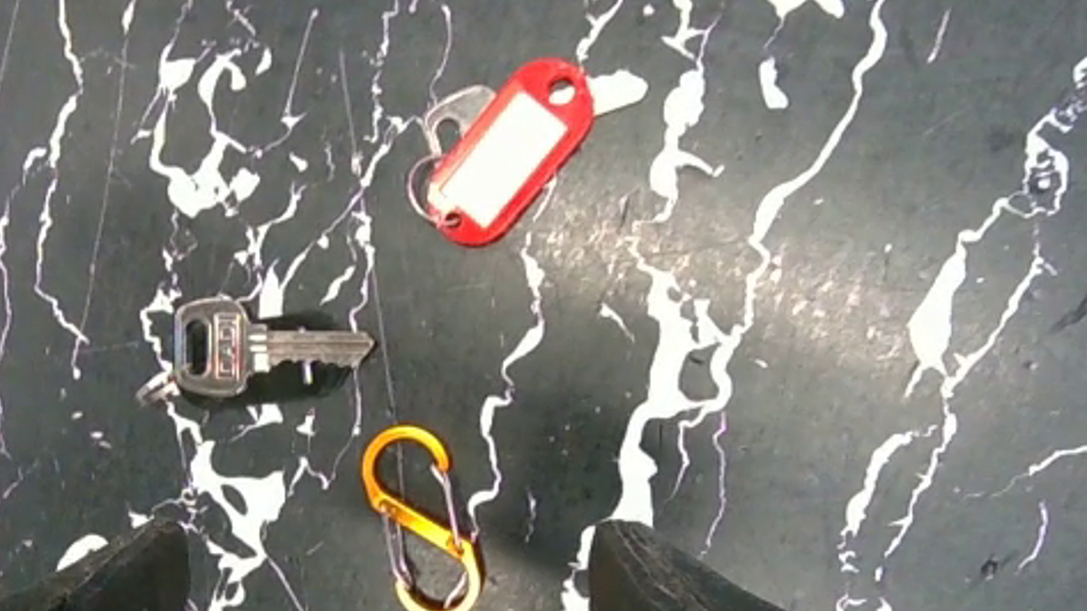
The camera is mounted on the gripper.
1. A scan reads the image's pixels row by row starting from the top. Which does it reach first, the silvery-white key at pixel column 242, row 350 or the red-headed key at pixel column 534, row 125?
the red-headed key
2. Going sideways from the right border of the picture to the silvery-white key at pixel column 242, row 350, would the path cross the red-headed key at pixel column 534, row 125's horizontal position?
yes
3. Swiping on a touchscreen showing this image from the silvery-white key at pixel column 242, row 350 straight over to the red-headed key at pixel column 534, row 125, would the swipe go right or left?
right
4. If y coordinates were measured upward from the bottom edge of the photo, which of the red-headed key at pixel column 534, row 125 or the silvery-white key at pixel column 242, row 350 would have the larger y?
the red-headed key
